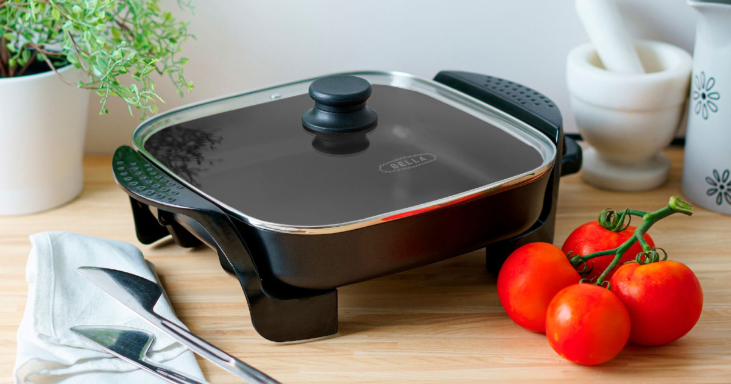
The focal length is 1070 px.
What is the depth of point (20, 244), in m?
1.030
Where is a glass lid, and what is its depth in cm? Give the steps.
Pixel: (343, 151)
Endpoints: (142, 151), (554, 149)
Span in the image = √((554 - 142)² + (151 - 149)²) = 412 px
True span ≈ 35.7 cm
Depth = focal length · true span / span in the image = 1070 · 35.7 / 412 = 92.7 cm
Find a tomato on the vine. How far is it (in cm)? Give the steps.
Pixel: (658, 300)
Endpoints: (620, 267), (691, 328)
Span in the image = √((691 - 620)² + (328 - 267)²) = 94 px
True span ≈ 7.4 cm
Depth = focal length · true span / span in the image = 1070 · 7.4 / 94 = 84.2 cm
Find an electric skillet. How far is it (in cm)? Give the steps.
Pixel: (346, 181)
Endpoints: (134, 207), (580, 156)
Span in the image = √((580 - 134)² + (207 - 156)²) = 449 px
True span ≈ 37.6 cm
Depth = focal length · true span / span in the image = 1070 · 37.6 / 449 = 89.6 cm
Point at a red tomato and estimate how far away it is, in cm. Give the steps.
Pixel: (602, 242)
Endpoints: (563, 244), (653, 245)
Span in the image = √((653 - 563)² + (245 - 244)²) = 90 px
True span ≈ 7.6 cm
Depth = focal length · true span / span in the image = 1070 · 7.6 / 90 = 90.4 cm
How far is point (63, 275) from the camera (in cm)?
92.6
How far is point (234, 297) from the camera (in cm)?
94.8
